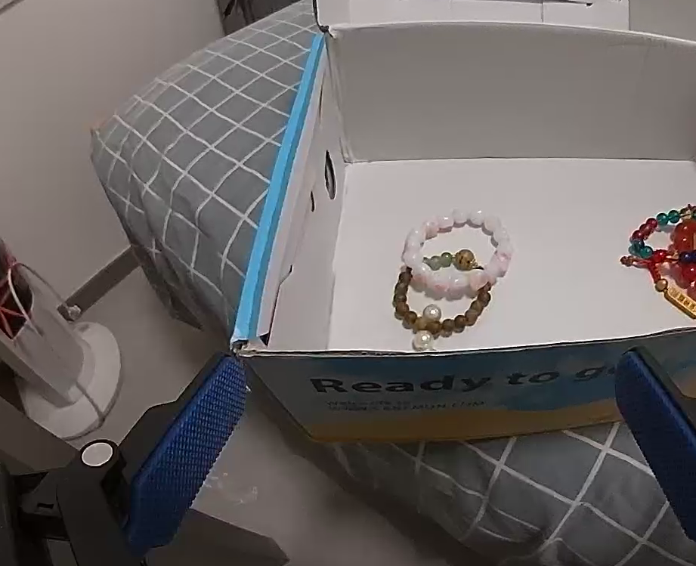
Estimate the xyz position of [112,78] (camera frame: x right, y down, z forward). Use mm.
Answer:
(-518, -405, 825)

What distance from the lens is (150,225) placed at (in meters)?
0.433

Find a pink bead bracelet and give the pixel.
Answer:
[458,249]

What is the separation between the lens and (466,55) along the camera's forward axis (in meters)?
0.285

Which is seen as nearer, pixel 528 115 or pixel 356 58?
pixel 356 58

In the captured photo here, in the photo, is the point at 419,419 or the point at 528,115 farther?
the point at 528,115

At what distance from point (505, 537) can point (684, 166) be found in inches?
13.46

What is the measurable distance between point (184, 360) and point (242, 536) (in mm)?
451

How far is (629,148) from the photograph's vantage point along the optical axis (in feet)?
1.079

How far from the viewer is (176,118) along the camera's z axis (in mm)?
456

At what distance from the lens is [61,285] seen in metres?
0.994

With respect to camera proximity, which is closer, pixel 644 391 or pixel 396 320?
pixel 644 391

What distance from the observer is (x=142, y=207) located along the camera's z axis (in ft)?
1.437

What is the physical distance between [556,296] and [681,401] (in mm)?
210

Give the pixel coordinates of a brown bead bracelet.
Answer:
(443, 313)

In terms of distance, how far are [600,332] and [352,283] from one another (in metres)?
0.161

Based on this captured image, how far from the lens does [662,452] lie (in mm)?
77

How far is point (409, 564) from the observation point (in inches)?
26.00

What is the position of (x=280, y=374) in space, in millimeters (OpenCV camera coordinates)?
(-24, 32, 161)
